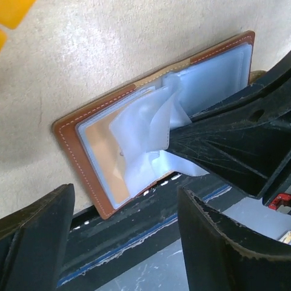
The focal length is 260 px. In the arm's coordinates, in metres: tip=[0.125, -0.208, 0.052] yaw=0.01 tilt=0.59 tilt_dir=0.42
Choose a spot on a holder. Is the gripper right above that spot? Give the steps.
Holder: at (87, 159)
Where the gripper would land: (94, 153)
Gap right in the picture ≈ -0.006 m
Gap up in the picture ≈ -0.004 m
Picture right, in the arm's axes = (cos(yaw), sin(yaw)) = (cos(0.01), sin(0.01)) = (1.000, 0.010)
Picture up, in the arm's axes = (-sin(yaw), cos(yaw)) = (-0.010, 1.000)
Move = gap right * picture right + gap up * picture up = -0.006 * (1.000, 0.010) + (-0.004) * (-0.010, 1.000) = (-0.006, -0.004) m
New position = tip + move = (0.125, -0.208) + (-0.006, -0.004) = (0.119, -0.212) m
Length of the move = sqrt((-0.006)^2 + (-0.004)^2) = 0.007 m
Lined up (within 0.02 m)? 0.007 < 0.02, so yes
